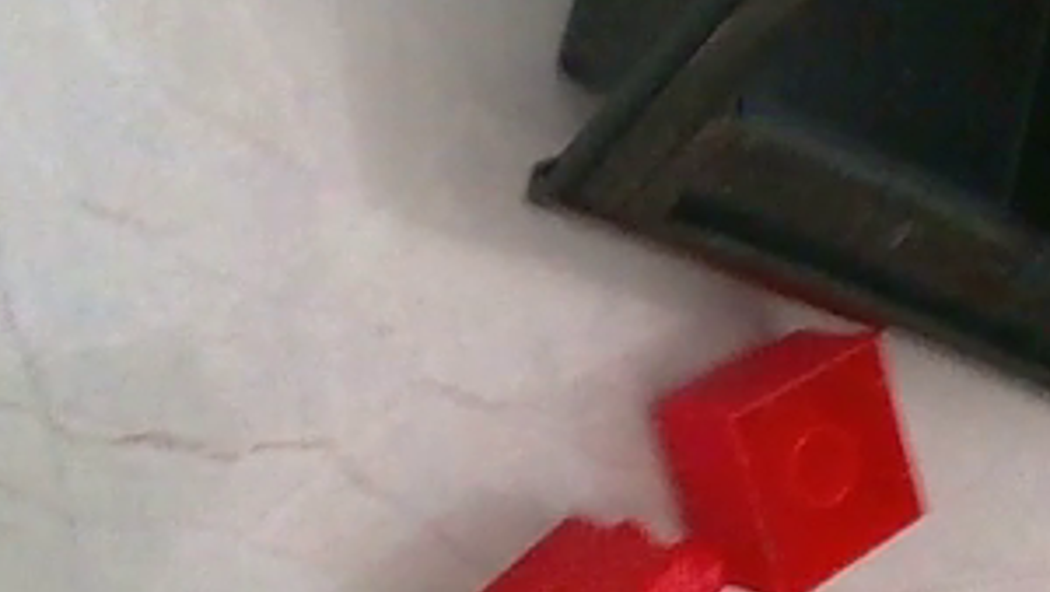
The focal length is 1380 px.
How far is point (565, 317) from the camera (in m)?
0.210
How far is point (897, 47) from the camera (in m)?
0.249
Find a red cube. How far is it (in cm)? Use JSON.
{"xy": [785, 450], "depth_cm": 20.7}
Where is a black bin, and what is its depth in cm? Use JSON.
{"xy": [1009, 19], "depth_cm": 26.5}
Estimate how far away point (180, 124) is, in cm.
17.8
